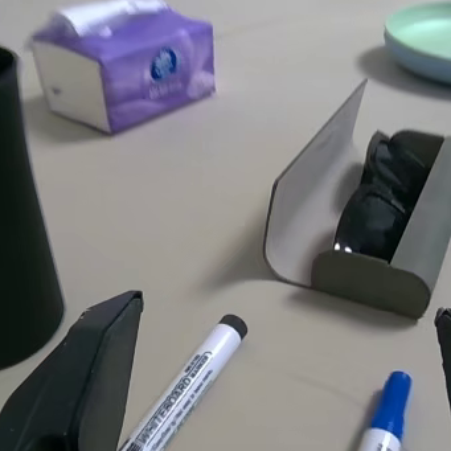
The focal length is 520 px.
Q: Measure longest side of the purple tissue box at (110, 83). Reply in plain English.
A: 14.7 cm end to end.
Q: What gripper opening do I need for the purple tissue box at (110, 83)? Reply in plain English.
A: The purple tissue box at (110, 83): about 7.7 cm.
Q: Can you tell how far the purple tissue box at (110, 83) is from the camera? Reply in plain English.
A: That's 38.7 cm.
